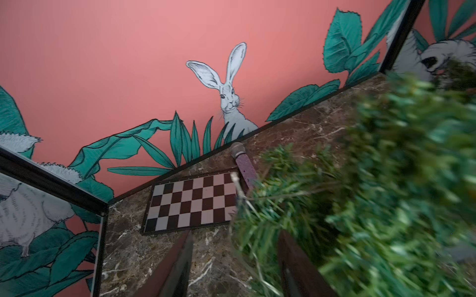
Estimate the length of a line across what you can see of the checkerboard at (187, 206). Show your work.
Real span ≈ 13.6 cm
Edges: (184, 179), (191, 227)
Apparent span = √((191 - 184)² + (227 - 179)²) = 49 px
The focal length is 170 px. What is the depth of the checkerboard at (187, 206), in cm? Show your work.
Distance = focal length · real span / apparent span = 170 · 13.6 / 49 = 47.2 cm
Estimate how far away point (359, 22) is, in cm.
53.7
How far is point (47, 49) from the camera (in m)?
0.308
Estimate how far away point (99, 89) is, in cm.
37.7
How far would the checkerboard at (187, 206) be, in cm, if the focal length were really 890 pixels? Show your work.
Distance = focal length · real span / apparent span = 890 · 13.6 / 49 = 247.0 cm
